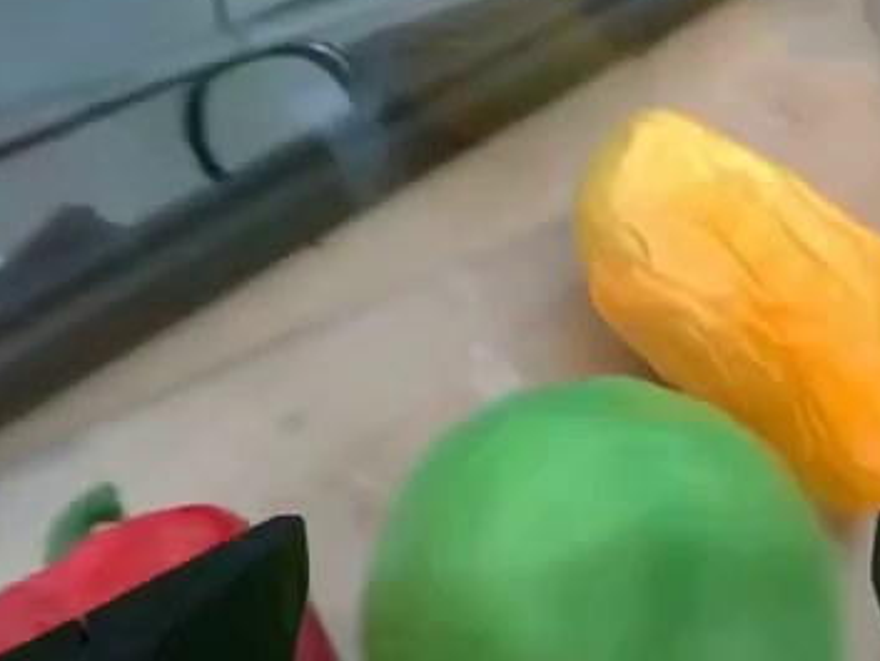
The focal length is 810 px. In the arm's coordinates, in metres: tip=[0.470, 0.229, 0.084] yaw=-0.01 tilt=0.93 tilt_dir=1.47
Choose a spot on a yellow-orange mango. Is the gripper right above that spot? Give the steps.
Yellow-orange mango: pixel (784, 305)
Spot straight below the gripper: (585, 547)
Error right in the picture ≈ 0.048 m
Error up in the picture ≈ 0.063 m
Picture right, in the arm's axes = (cos(yaw), sin(yaw)) = (cos(-0.01), sin(-0.01)) = (1.000, -0.010)
Picture up, in the arm's axes = (-sin(yaw), cos(yaw)) = (0.010, 1.000)
Move = error right × picture right + error up × picture up = 0.048 × (1.000, -0.010) + 0.063 × (0.010, 1.000) = (0.049, 0.063) m
New position = tip + move = (0.470, 0.229) + (0.049, 0.063) = (0.519, 0.292) m
Length of the move = √(0.049² + 0.063²) = 0.080 m
Lined up (within 0.02 m)? 0.080 ≥ 0.02, so no
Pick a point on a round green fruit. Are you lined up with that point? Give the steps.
Round green fruit: pixel (599, 604)
Spot straight below the gripper: (585, 547)
Error right in the picture ≈ 0.002 m
Error up in the picture ≈ -0.008 m
Picture right, in the arm's axes = (cos(yaw), sin(yaw)) = (cos(-0.01), sin(-0.01)) = (1.000, -0.010)
Picture up, in the arm's axes = (-sin(yaw), cos(yaw)) = (0.010, 1.000)
Move = error right × picture right + error up × picture up = 0.002 × (1.000, -0.010) + (-0.008) × (0.010, 1.000) = (0.002, -0.008) m
New position = tip + move = (0.470, 0.229) + (0.002, -0.008) = (0.472, 0.221) m
Length of the move = √(0.002² + (-0.008)²) = 0.008 m
Lined up (within 0.02 m)? 0.008 < 0.02, so yes
